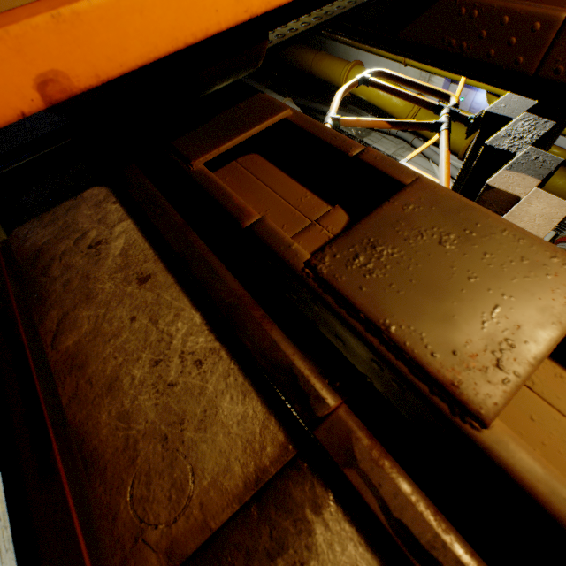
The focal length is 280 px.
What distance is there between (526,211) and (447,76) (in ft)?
27.5

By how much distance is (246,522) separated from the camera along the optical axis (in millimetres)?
526

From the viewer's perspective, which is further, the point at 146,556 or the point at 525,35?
the point at 525,35

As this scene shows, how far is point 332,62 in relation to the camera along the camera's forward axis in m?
9.18

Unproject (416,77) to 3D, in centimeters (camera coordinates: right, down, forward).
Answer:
(408, -631, 868)

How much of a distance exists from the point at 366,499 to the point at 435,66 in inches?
117

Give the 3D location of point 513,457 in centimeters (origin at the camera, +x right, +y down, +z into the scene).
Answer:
(38, 29, 47)

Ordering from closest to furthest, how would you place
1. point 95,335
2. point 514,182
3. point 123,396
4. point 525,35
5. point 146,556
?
point 146,556 < point 123,396 < point 95,335 < point 525,35 < point 514,182

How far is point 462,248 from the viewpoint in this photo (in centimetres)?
67

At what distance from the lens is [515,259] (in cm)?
64

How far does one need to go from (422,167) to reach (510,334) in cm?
1031

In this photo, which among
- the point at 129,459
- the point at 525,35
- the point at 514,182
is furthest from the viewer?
the point at 514,182

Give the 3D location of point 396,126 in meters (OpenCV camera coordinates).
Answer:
(1.02, -1.40, 2.53)

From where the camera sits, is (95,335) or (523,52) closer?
(95,335)

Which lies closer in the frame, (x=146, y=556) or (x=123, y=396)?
(x=146, y=556)

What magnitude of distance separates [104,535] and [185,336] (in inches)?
15.9

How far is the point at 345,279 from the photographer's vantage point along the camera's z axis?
0.66m

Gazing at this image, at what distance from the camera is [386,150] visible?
32.2 feet

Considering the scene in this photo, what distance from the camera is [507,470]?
463 millimetres

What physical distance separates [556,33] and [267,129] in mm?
1412

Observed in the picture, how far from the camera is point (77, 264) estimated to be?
905 mm

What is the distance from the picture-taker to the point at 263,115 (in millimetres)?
1062

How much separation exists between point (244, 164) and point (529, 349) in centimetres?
113
